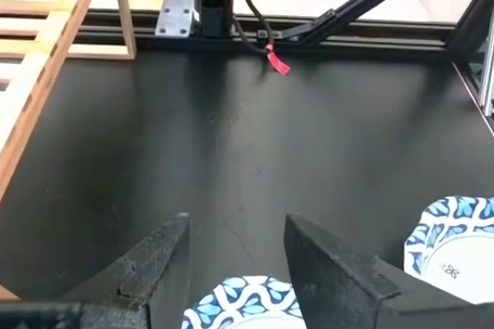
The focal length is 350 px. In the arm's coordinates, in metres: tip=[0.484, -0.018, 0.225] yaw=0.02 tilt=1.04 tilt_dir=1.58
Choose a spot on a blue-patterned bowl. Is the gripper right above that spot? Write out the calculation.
Blue-patterned bowl: pixel (477, 246)
Going straight down, the gripper lands: below the image
Offset right in the image: about 0.253 m
Offset up in the image: about 0.098 m
Image right, in the arm's axes = (cos(yaw), sin(yaw)) = (cos(0.02), sin(0.02)) = (1.000, 0.020)
Image up, in the arm's axes = (-sin(yaw), cos(yaw)) = (-0.020, 1.000)
Move = offset right * image right + offset up * image up = 0.253 * (1.000, 0.020) + 0.098 * (-0.020, 1.000) = (0.251, 0.103) m
New position = tip + move = (0.484, -0.018) + (0.251, 0.103) = (0.735, 0.085) m
Length of the move = sqrt(0.251^2 + 0.103^2) = 0.271 m
Lined up (within 0.02 m)? 0.271 >= 0.02, so no
